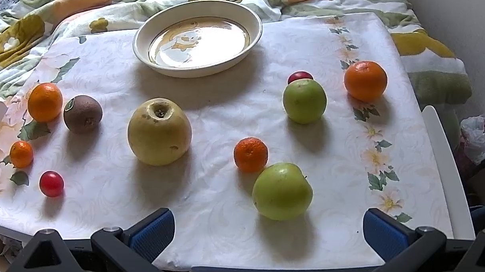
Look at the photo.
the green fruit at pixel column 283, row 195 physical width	51 millimeters
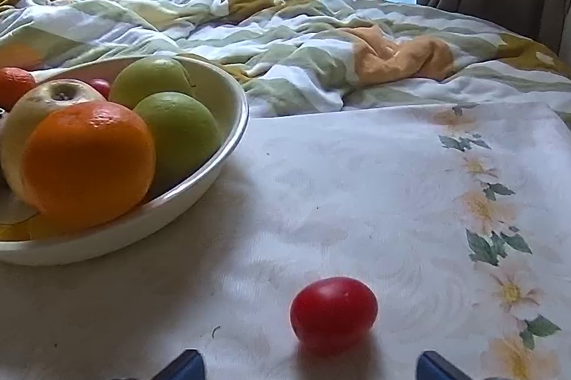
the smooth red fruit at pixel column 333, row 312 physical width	33 millimeters
